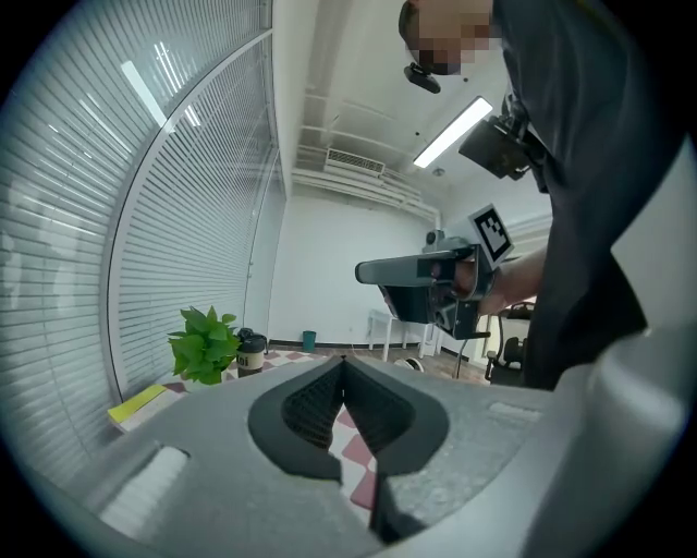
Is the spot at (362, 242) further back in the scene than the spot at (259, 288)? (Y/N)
Y.
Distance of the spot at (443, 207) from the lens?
Looks like 3.19 metres.
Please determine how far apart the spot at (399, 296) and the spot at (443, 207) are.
Best guess: 3.97 metres.
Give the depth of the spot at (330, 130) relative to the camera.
Around 1.74 metres.
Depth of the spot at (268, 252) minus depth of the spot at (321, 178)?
-0.51 metres, approximately.
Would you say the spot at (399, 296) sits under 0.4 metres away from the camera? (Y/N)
Y.
